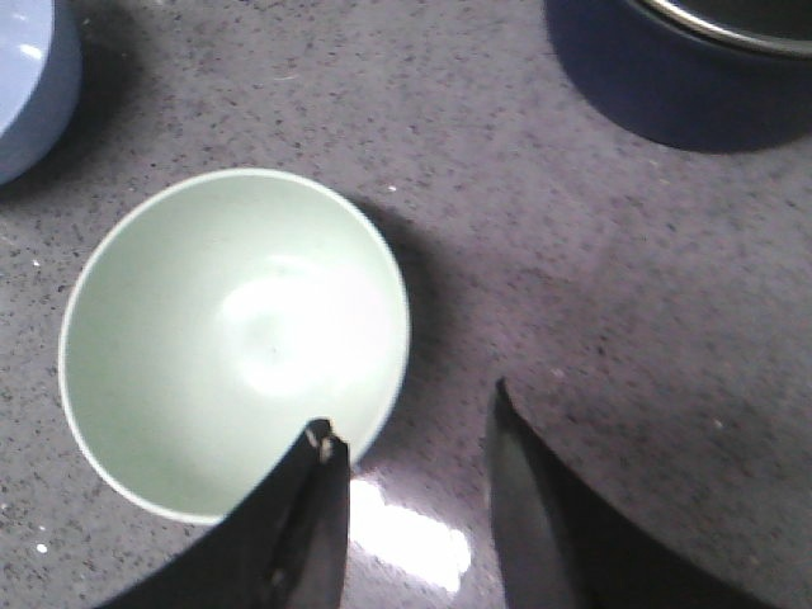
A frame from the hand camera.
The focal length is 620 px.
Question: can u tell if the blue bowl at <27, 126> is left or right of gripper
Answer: Pretty sure it's left.

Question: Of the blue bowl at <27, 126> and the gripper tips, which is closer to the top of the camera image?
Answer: The blue bowl at <27, 126> is closer to the top edge than the gripper tips.

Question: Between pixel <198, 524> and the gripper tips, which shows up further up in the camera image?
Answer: In the camera image, the gripper tips appear further up.

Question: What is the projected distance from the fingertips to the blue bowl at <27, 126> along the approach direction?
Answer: 18.3cm from the fingertips.

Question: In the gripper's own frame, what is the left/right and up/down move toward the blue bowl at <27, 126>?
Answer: You'd move 16.4cm left and 4.2cm up.

